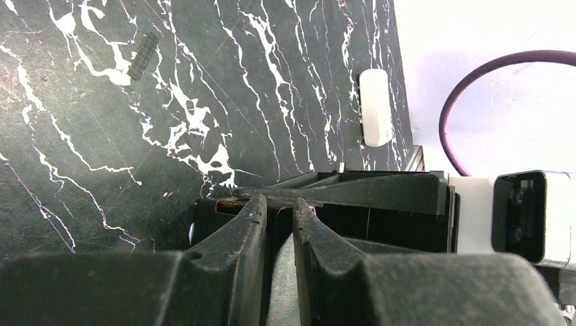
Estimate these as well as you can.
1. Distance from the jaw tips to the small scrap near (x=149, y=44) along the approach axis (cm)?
7.8 cm.
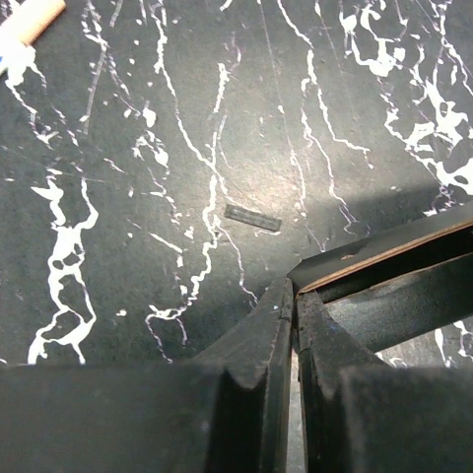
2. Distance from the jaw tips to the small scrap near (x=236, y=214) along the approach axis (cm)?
7.3 cm.
